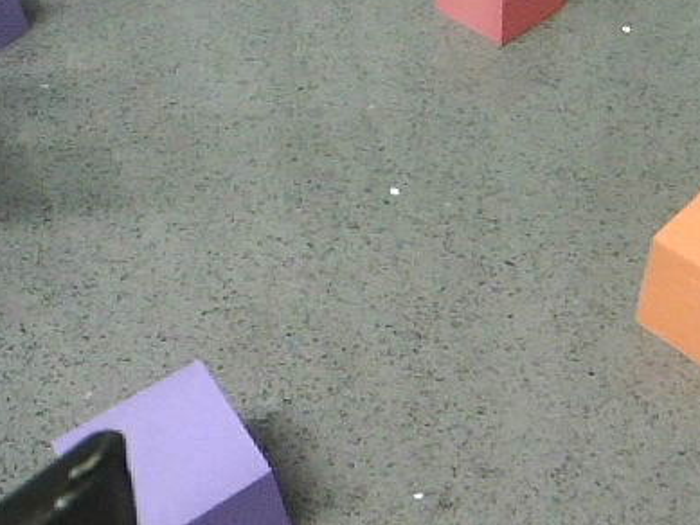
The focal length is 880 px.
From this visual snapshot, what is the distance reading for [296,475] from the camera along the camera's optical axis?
38.5cm

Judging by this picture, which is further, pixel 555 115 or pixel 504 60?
pixel 504 60

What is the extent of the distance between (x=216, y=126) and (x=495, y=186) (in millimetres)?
172

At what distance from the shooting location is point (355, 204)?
48.5 centimetres

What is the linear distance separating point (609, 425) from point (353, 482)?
0.376ft

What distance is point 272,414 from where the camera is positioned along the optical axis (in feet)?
1.329

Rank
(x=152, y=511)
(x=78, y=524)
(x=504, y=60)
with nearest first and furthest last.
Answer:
(x=78, y=524) → (x=152, y=511) → (x=504, y=60)

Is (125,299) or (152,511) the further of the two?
(125,299)

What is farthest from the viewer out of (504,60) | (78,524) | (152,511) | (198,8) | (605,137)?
(198,8)

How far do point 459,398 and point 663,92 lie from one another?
24.7 cm

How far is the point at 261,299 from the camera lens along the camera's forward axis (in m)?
0.448

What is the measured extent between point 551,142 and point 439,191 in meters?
0.075

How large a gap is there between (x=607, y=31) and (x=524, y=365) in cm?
26.6

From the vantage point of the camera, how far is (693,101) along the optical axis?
514mm

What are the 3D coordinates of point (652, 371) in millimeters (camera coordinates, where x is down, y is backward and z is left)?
(50, -400, -139)

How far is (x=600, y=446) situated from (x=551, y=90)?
24.0 centimetres

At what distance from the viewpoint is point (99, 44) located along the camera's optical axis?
0.596 m

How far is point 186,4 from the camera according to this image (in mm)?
617

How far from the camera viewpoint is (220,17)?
605 mm

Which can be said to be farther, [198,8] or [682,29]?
[198,8]

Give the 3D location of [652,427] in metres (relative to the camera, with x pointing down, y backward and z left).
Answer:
(0.072, -0.382, -0.133)

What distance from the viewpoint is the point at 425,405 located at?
0.401m

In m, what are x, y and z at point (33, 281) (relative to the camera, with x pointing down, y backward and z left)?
(0.009, -0.469, 0.161)
